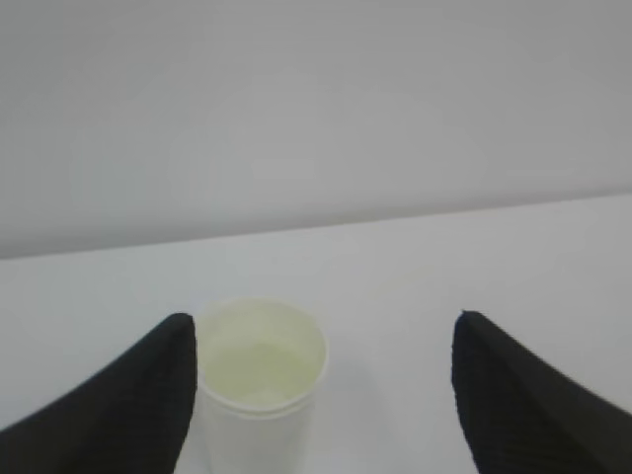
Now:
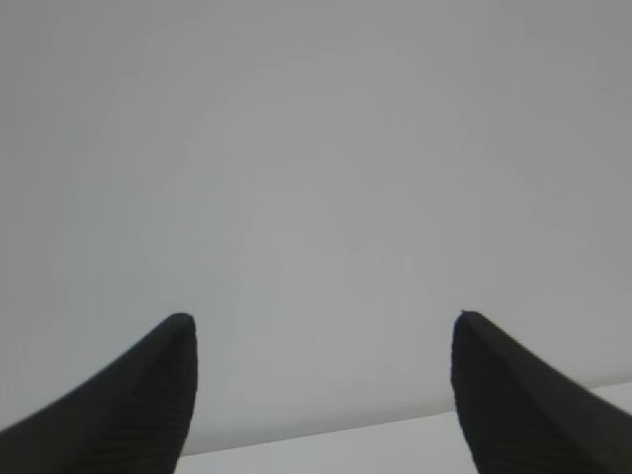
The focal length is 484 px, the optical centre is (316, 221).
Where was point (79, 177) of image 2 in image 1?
out of view
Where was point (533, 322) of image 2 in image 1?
[576, 99]
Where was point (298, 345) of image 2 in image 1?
[296, 112]
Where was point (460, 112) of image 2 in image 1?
out of view
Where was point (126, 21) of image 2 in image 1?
out of view
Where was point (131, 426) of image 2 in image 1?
on the gripper
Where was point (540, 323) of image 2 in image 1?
[583, 101]
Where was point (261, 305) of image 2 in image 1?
[249, 56]
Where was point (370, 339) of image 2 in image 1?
[383, 110]
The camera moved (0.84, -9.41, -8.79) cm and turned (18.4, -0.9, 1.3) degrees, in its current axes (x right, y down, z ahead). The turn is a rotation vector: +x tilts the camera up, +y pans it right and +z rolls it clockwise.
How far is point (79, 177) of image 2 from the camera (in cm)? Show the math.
Same point in image 1: out of view, so can't triangulate
Depth by eye: about 45.9 cm
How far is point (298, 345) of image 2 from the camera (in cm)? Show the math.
Same point in image 1: (296, 112)
Lens distortion: small
With the camera's turn undone = (296, 112) rotated by (-18.4, 0.9, -1.3) degrees = (303, 270)
Disparity in y = 270 - 345 = -75 px
Pixels from centre = 270 - 221 = 49 px
Depth = (focal length * move down - pixels from centre * move ahead) / disparity = (484 * (-9.41) - 49 * (-8.79)) / (-75) = (-4554.44 - (-430.71)) / (-75) = -4123.73 / (-75) = 55.0 cm
